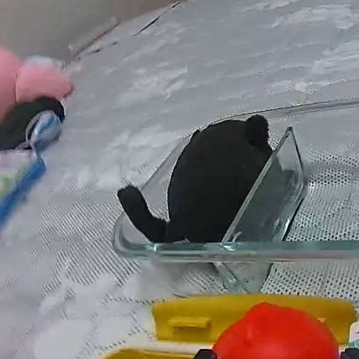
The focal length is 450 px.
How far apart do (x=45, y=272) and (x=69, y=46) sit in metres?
1.15

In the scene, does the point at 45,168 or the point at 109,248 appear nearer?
the point at 109,248

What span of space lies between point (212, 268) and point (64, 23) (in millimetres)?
1305

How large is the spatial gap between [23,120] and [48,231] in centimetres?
33.2

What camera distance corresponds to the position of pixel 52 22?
1.35 meters

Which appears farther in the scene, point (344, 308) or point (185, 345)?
point (185, 345)

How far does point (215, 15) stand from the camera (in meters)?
0.98

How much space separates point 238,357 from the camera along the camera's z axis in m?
0.13

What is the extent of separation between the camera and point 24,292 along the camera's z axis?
37.0 cm

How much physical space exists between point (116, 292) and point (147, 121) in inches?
11.56

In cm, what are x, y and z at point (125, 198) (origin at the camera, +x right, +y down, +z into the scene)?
(-3.2, 1.0, 27.0)

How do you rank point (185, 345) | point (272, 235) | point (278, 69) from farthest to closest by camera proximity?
point (278, 69) > point (272, 235) > point (185, 345)

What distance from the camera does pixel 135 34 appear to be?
1208 millimetres

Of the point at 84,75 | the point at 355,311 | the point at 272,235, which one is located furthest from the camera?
the point at 84,75

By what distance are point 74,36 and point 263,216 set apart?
1315 millimetres

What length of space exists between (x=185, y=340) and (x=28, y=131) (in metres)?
0.52

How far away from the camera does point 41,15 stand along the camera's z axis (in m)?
1.32

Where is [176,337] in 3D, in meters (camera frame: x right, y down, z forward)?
(-0.003, 0.085, 0.238)

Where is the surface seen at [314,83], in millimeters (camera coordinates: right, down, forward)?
(135, -102, 450)

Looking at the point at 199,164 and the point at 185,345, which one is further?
the point at 199,164

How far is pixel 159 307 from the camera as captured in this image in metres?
0.24

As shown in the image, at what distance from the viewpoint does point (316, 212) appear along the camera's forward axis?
28.3 cm

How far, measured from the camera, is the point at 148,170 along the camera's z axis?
0.44 m
